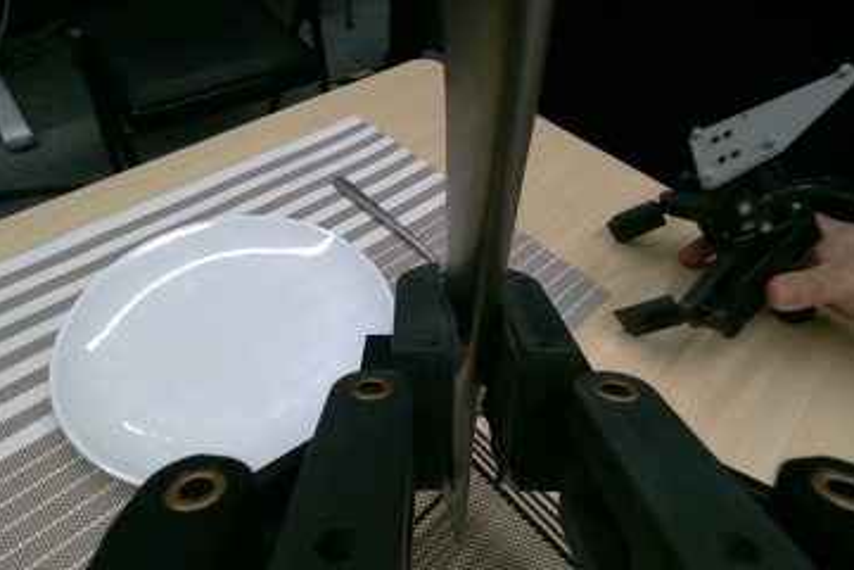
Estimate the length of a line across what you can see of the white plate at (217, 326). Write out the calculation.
Real size ≈ 19.7 cm
Opposite edges: (112, 474), (304, 223)
Size in the image = √((304 - 112)² + (474 - 223)²) = 316 px
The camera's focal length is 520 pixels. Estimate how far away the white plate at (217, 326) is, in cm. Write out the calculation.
Depth = focal length · real size / size in the image = 520 · 19.7 / 316 = 32.4 cm
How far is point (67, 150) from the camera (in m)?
1.443
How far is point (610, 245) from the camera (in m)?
0.418
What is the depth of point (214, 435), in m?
0.283
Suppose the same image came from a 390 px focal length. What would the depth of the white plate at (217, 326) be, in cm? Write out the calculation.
Depth = focal length · real size / size in the image = 390 · 19.7 / 316 = 24.3 cm
